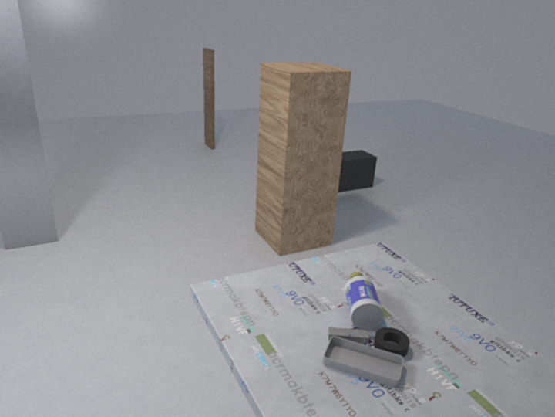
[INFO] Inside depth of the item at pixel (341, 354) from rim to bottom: 1.5 cm
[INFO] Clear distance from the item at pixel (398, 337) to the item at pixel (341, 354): 0.5 cm
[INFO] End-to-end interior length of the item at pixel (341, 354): 12.4 cm
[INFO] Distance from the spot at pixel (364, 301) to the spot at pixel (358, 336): 6.3 cm
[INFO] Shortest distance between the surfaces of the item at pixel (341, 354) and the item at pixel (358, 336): 0.7 cm
